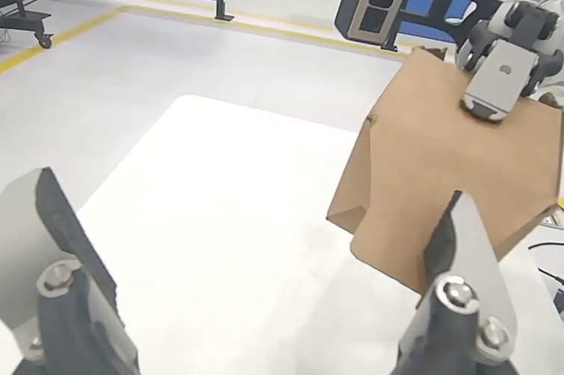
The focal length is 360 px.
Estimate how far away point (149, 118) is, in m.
1.728
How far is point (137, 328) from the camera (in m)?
0.333
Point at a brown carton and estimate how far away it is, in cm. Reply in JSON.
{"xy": [421, 148], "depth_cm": 14.5}
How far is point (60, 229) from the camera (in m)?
0.087
